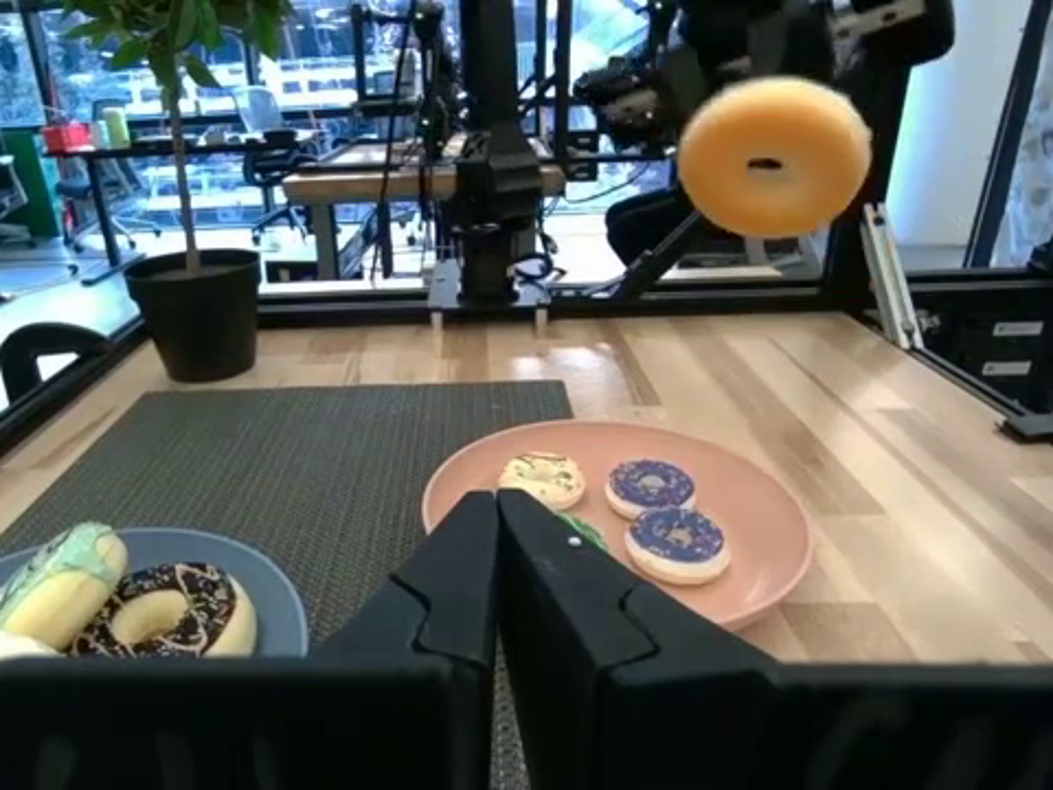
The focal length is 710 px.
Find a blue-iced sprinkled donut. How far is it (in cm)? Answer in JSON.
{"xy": [652, 483], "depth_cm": 38.8}
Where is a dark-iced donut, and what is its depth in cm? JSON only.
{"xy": [178, 611], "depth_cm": 27.9}
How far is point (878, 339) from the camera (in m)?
0.621
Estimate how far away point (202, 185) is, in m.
3.463
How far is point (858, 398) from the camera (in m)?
0.509
